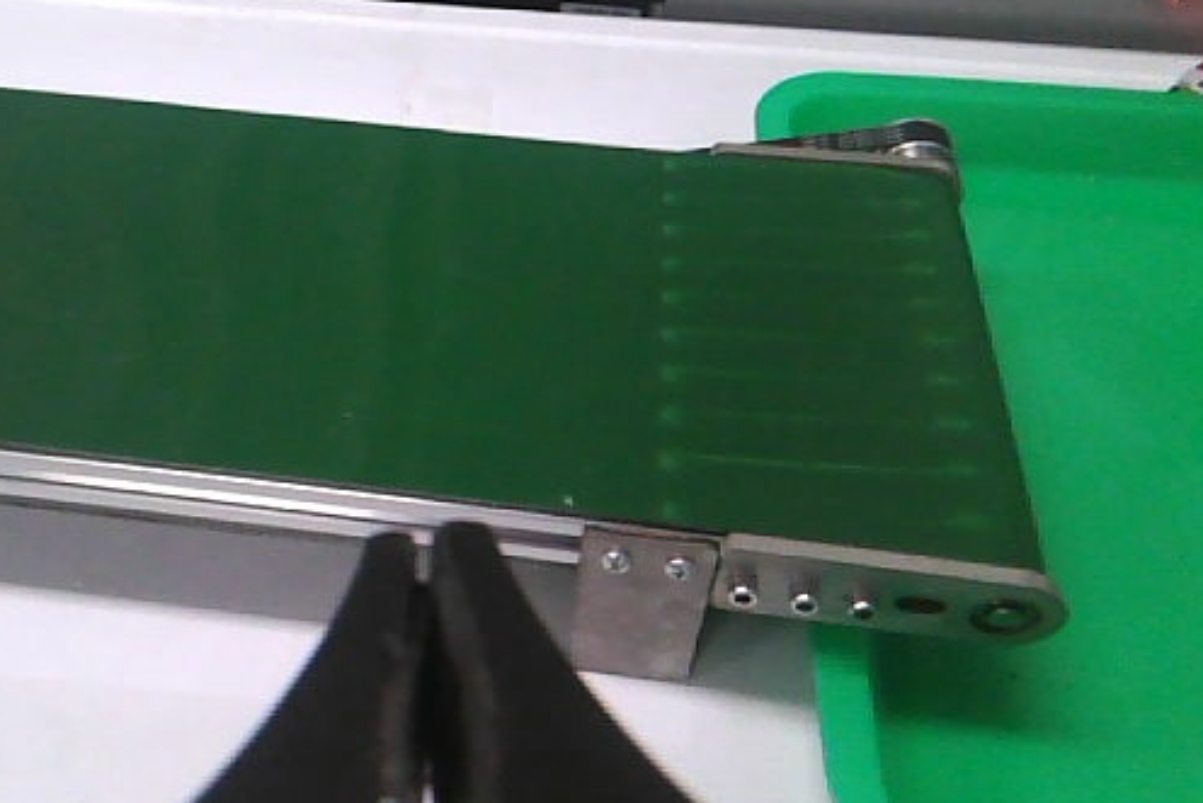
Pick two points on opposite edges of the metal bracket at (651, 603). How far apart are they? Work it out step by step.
Actual size ≈ 3.3 cm
Endpoints: (577, 595), (704, 610)
Size in the image = √((704 - 577)² + (610 - 595)²) = 128 px
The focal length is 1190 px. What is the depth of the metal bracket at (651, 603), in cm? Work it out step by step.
Depth = focal length · actual size / size in the image = 1190 · 3.3 / 128 = 30.7 cm
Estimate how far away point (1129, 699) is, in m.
0.330
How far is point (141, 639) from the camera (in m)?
0.346
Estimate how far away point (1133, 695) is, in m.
0.330
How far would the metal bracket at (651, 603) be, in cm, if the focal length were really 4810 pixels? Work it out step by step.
Depth = focal length · actual size / size in the image = 4810 · 3.3 / 128 = 124.0 cm
